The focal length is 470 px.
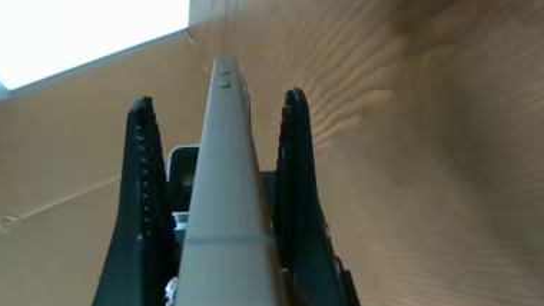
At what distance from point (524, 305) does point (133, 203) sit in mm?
273

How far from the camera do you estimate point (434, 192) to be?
350 millimetres

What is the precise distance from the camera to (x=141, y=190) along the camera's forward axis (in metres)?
0.149

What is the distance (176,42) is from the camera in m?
0.844

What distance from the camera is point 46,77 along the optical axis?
2.564 ft

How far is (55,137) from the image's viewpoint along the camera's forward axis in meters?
0.762

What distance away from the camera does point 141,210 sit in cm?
15.1

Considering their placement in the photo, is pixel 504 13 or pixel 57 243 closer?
pixel 504 13

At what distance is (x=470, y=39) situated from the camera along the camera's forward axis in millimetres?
260

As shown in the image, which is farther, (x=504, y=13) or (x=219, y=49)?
(x=219, y=49)

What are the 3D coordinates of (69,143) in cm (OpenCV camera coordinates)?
(-34.9, -1.6, 76.6)

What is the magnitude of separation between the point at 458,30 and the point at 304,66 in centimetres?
21.3

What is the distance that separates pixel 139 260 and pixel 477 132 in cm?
21.9

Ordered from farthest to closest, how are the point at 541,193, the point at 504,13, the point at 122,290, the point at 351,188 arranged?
the point at 351,188
the point at 541,193
the point at 504,13
the point at 122,290

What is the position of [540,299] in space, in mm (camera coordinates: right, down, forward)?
(158, 87, 296)

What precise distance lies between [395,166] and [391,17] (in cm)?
12.5

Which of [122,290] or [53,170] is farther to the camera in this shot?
[53,170]

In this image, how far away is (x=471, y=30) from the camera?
0.257 meters

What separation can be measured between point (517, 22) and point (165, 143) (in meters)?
0.648

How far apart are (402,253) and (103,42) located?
601 mm

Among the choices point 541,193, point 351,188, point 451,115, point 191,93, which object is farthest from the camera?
point 191,93

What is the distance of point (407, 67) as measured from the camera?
320 mm

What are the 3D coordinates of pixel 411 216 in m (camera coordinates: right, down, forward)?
(0.111, 0.051, 0.392)
